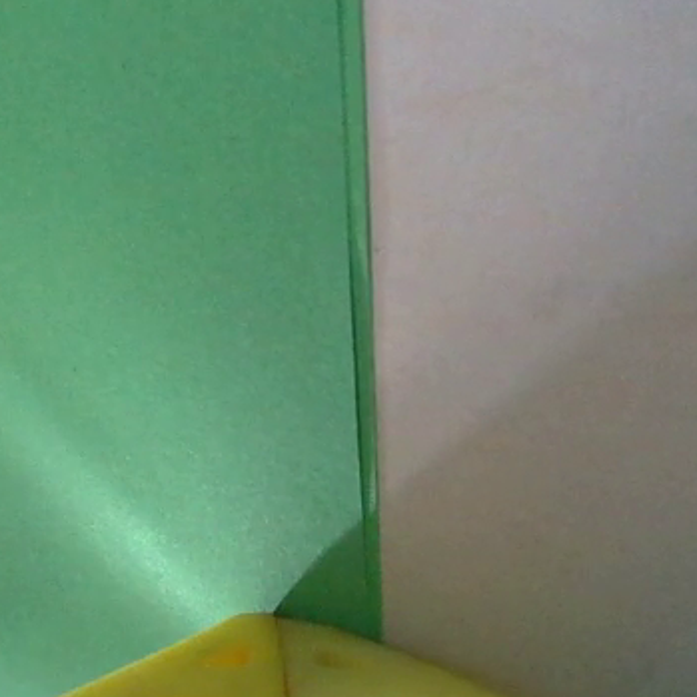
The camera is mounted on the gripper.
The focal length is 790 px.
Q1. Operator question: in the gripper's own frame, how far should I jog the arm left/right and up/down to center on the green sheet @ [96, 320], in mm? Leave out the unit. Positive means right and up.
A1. [-21, 40]

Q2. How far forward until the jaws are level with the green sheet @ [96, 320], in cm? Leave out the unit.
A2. 0.6

